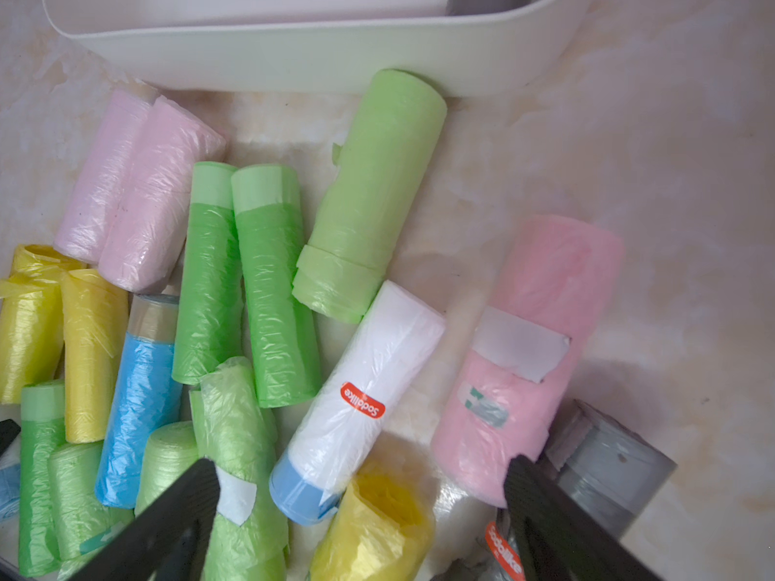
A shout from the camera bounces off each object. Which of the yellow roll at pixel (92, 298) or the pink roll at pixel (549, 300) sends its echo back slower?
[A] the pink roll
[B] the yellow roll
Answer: B
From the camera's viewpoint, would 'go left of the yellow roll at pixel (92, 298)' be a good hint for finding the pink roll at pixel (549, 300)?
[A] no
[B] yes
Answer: A
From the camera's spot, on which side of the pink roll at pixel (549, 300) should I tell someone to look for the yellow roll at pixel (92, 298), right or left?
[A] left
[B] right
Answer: A
